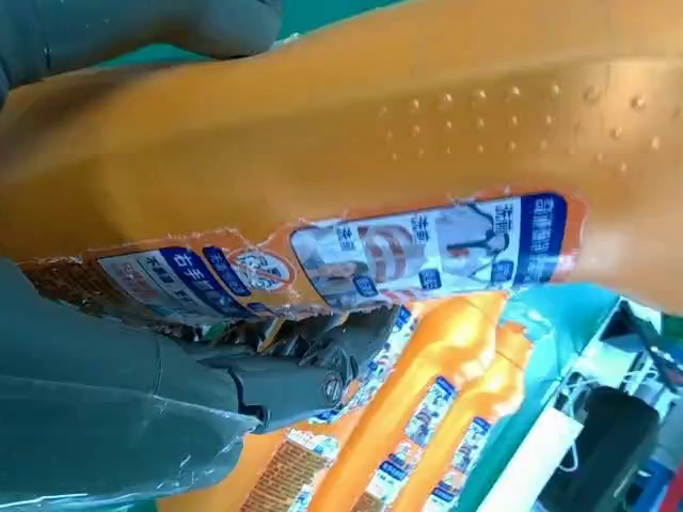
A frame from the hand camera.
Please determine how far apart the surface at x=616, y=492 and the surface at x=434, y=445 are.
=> 67.9 cm
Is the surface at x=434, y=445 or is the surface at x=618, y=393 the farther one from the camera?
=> the surface at x=618, y=393
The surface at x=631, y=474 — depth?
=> 88.9 cm
